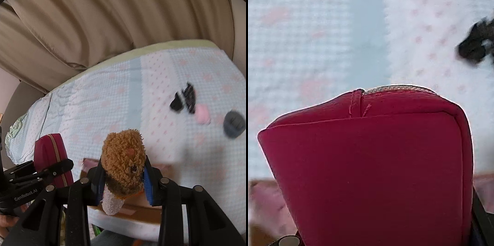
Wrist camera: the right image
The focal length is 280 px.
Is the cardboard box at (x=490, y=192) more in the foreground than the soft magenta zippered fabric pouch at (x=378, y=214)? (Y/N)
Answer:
N
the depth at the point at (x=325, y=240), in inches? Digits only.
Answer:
3.2
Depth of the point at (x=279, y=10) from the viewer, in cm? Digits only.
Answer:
50.3
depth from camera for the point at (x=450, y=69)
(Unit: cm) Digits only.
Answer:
49.8
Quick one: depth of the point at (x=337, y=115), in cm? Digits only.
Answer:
7.5
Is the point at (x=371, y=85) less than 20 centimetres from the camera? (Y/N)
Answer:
N
